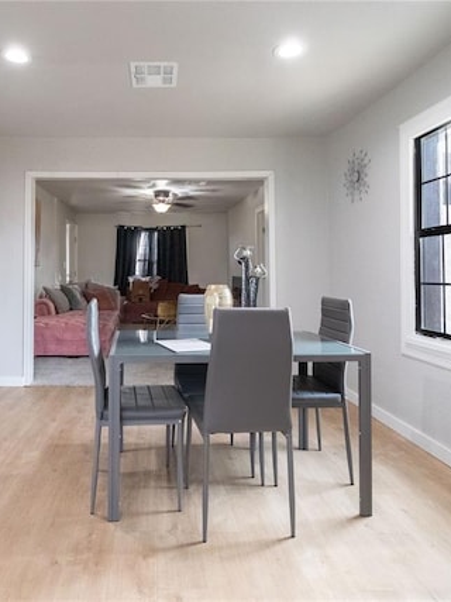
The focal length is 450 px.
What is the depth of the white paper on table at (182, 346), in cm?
221.3
